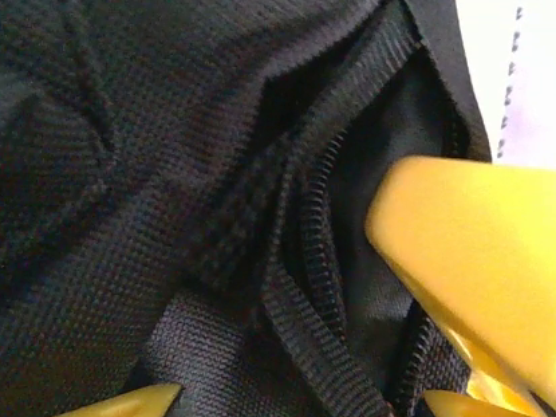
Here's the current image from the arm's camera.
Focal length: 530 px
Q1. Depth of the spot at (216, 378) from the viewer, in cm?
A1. Around 8.5 centimeters.

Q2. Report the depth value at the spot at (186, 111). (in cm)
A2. 7.1 centimeters, roughly.

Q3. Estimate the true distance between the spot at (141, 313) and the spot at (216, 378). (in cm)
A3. Somewhere around 1.9 centimeters.

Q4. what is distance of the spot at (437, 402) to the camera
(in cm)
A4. Roughly 8.2 centimeters.

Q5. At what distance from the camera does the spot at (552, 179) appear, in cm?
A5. It's about 7.5 centimeters away.

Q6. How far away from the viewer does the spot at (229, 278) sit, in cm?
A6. 8.0 centimeters from the camera.

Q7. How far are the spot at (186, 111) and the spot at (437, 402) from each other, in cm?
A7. About 5.8 centimeters.

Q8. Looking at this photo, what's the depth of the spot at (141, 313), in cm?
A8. Its depth is about 7.5 centimeters.

